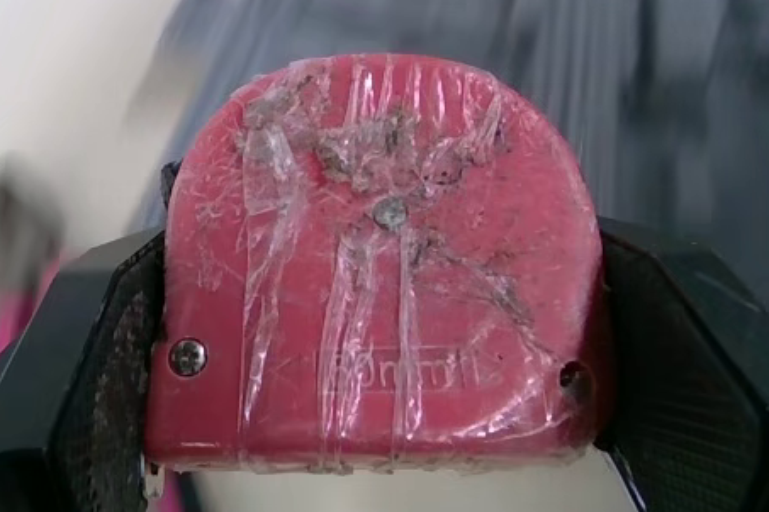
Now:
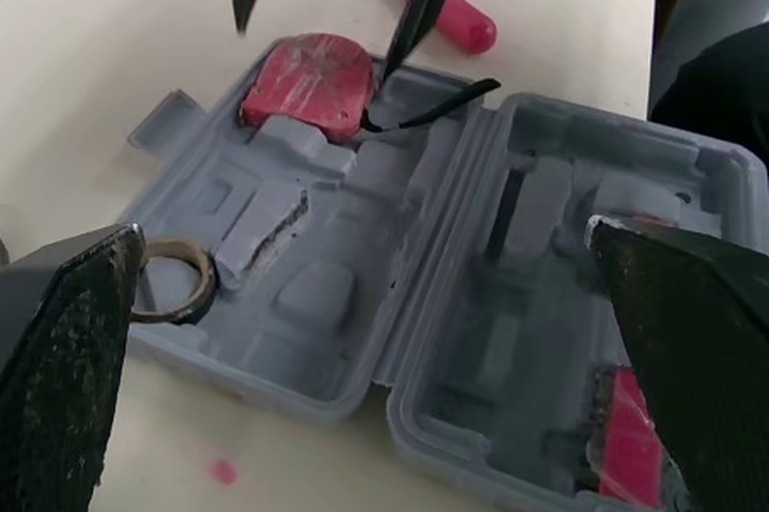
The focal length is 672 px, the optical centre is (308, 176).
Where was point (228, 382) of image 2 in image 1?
hidden
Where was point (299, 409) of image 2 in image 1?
hidden
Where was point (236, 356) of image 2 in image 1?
hidden
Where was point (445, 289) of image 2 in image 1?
[608, 132]
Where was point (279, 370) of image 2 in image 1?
hidden
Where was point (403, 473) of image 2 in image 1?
hidden
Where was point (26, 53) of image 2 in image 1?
out of view
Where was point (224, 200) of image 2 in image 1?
hidden
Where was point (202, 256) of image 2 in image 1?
hidden
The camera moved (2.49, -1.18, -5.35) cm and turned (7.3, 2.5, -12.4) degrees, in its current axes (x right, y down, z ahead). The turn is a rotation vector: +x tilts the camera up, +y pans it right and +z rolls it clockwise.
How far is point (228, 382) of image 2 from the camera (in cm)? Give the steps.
Same point in image 1: hidden, so can't triangulate
Depth by eye ≈ 22.8 cm
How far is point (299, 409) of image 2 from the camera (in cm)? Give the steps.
Same point in image 1: hidden, so can't triangulate
Depth by eye ≈ 21.8 cm
